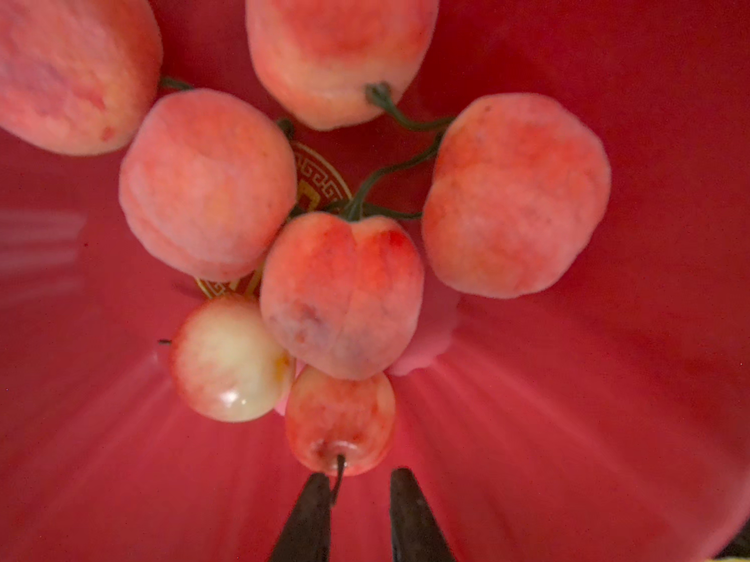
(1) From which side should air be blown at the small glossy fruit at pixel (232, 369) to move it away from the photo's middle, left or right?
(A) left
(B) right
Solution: B
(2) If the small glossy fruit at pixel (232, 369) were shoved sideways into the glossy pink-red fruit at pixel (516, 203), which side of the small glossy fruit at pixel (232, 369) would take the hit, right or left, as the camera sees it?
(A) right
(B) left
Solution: A
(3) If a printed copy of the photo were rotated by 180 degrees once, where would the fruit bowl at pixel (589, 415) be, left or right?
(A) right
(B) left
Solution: B
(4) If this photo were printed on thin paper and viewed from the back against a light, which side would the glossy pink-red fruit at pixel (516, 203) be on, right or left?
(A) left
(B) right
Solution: A
